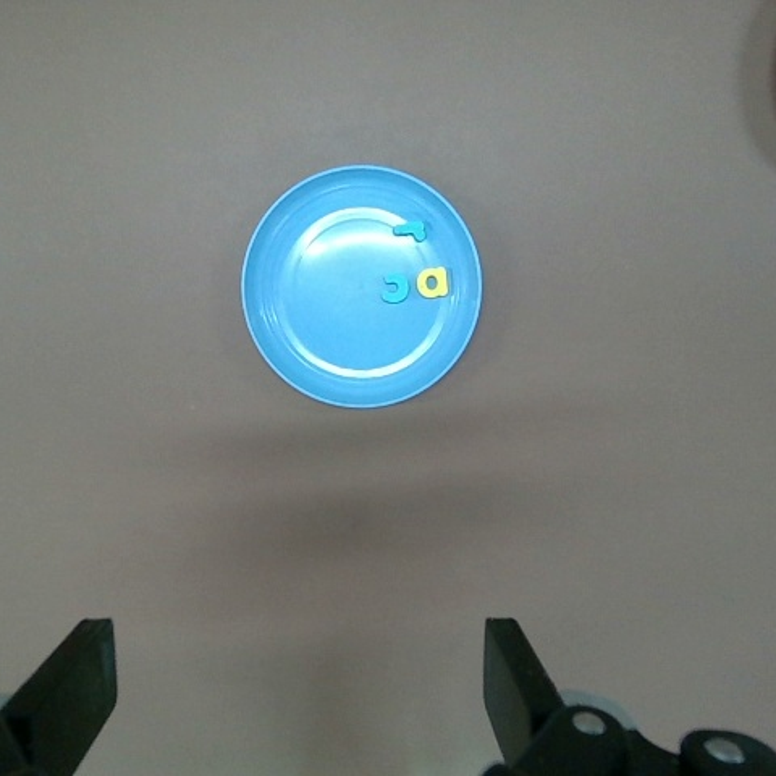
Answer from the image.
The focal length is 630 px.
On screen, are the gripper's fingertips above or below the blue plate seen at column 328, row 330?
Below
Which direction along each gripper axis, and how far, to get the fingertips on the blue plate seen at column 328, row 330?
Left by 0.1 cm, up by 8.4 cm, forward by 38.6 cm
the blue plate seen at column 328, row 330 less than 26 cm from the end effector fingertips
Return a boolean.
False
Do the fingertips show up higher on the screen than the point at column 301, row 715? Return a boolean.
True
